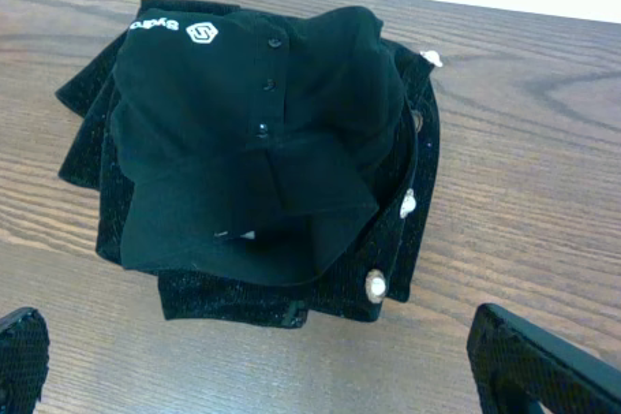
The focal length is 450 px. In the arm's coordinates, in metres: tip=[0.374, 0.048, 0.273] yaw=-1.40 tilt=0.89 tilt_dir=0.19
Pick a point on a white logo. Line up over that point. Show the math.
White logo: pixel (205, 33)
Going straight down, the gripper lands at: (257, 364)
Offset right in the picture ≈ -0.039 m
Offset up in the picture ≈ 0.239 m
Picture right, in the arm's axes = (cos(yaw), sin(yaw)) = (cos(-1.40), sin(-1.40)) = (0.170, -0.985)
Picture up, in the arm's axes = (-sin(yaw), cos(yaw)) = (0.985, 0.170)
Move = offset right × picture right + offset up × picture up = -0.039 × (0.170, -0.985) + 0.239 × (0.985, 0.170) = (0.229, 0.079) m
Target = tip + move = (0.374, 0.048) + (0.229, 0.079) = (0.603, 0.127) m
Distance to move = √(0.229² + 0.079²) = 0.242 m
Lined up before moving (within 0.02 m)? 0.242 ≥ 0.02, so no
